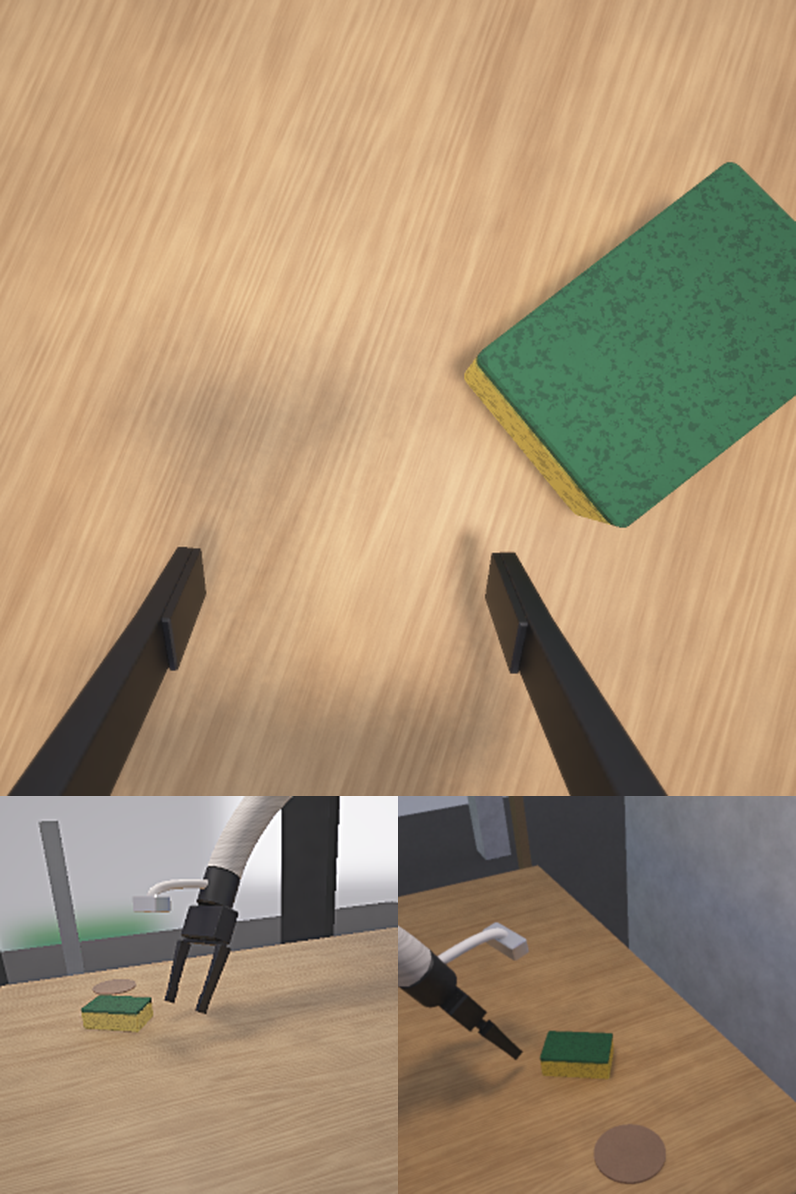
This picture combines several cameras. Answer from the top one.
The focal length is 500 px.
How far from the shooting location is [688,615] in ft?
0.592

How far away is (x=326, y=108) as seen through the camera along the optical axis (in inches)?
8.09

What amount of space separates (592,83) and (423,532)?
190mm

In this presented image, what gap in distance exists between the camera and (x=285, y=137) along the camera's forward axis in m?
0.204

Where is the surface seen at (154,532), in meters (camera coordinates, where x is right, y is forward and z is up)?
(-0.094, 0.183, -0.052)

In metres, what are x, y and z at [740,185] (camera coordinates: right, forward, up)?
(0.104, 0.162, 0.065)

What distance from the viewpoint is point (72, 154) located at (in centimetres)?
20.3

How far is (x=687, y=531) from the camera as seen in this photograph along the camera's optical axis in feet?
0.604

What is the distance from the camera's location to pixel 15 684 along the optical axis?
0.175 meters

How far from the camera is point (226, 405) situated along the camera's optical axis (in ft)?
0.620

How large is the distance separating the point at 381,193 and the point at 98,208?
0.391ft

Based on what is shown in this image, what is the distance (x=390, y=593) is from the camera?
0.592 feet

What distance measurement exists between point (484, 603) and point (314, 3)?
0.833 ft

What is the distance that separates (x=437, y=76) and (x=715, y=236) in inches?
4.92

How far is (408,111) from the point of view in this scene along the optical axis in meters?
0.205

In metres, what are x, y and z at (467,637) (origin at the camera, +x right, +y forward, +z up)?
(0.024, 0.179, -0.085)

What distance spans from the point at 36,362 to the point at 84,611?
10.0 centimetres

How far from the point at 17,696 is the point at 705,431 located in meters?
0.253
